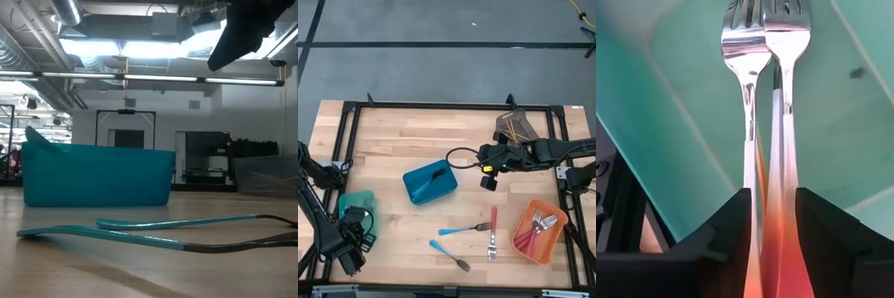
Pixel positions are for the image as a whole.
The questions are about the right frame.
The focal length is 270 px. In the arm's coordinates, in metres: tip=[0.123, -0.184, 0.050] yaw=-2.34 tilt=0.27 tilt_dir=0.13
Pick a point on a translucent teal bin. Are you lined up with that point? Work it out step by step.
Translucent teal bin: pixel (877, 149)
Going straight down, the gripper lands at: (785, 162)
Offset right in the picture ≈ 0.055 m
Offset up in the picture ≈ 0.011 m
Picture right, in the arm's axes = (cos(yaw), sin(yaw)) = (cos(-2.34), sin(-2.34)) = (-0.696, -0.718)
Picture up, in the arm's axes = (-sin(yaw), cos(yaw)) = (0.718, -0.696)
Move = offset right * picture right + offset up * picture up = 0.055 * (-0.696, -0.718) + 0.011 * (0.718, -0.696) = (-0.030, -0.047) m
Target = tip + move = (0.123, -0.184) + (-0.030, -0.047) = (0.093, -0.231) m
Distance to move = sqrt((-0.030)^2 + (-0.047)^2) = 0.056 m
Lined up (within 0.02 m)? 0.056 >= 0.02, so no
